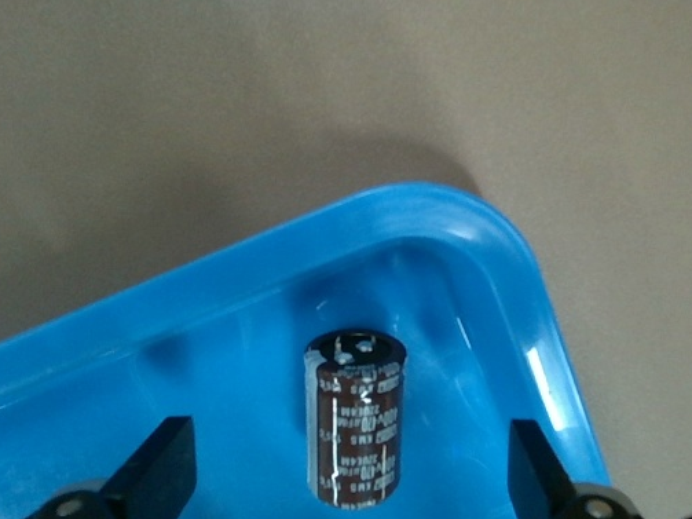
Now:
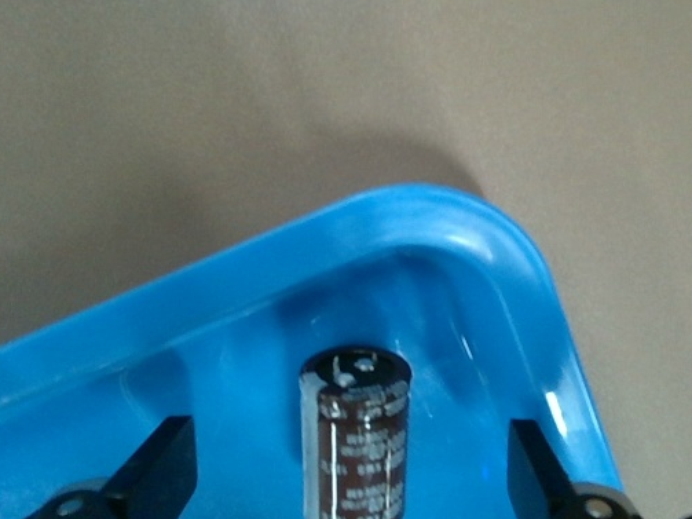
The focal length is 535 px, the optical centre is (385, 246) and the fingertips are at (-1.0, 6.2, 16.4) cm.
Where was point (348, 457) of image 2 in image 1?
[343, 428]
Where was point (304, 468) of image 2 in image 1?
[308, 436]
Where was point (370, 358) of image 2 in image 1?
[370, 340]
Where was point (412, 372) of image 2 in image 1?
[407, 353]
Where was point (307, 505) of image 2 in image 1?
[309, 470]
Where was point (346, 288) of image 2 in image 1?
[350, 275]
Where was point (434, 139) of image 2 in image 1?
[443, 139]
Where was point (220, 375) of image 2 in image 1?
[231, 354]
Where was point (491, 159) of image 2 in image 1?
[496, 158]
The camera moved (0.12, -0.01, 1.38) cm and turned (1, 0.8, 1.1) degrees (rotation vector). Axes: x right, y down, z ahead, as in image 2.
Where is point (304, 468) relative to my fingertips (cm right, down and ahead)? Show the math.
Match in image 1: (308, 436)
Lens distortion: small
Without the rotation = (308, 436) rotated by (-1, -0.8, -1.1) degrees = (304, 449)
Disparity in y = 449 - 468 = -19 px
Pixels from centre = 449 - 246 = 203 px
Depth = (focal length × move down - pixels from centre × move ahead) / disparity = (535 × (-0.01) - 203 × 1.38) / (-19) = (-5.35 - 280.14) / (-19) = -285.49 / (-19) = 15.0 cm
Right of the camera = (x - centre x) × depth / focal length = (304 - 385) × 15.0 / 535 = -2.3 cm
Down from the camera = (y - centre y) × depth / focal length = (468 - 246) × 15.0 / 535 = 6.2 cm
From the fingertips = (right, down, depth) - fingertips = (-2.3, 6.2, 15.0) - (-1.0, 6.2, 16.4) = (-1.3, 0.0, -1.4) cm
Between the fingers? yes
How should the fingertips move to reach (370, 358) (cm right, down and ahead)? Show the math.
Match in image 1: (370, 340)
Lens distortion: small
Without the rotation = (370, 340) rotated by (-1, -0.8, -1.1) degrees = (364, 350)
Disparity in y = 350 - 358 = -8 px, too small to triangulate
Depth by eye ≈ 15.1 cm
Right of the camera = (x - centre x) × depth / focal length = (370 - 385) × 15.1 / 535 = -0.4 cm
Down from the camera = (y - centre y) × depth / focal length = (358 - 246) × 15.1 / 535 = 3.2 cm
From the fingertips = (right, down, depth) - fingertips = (-0.4, 3.2, 15.1) - (-1.0, 6.2, 16.4) = (0.6, -3.0, -1.3) cm
Between the fingers? no
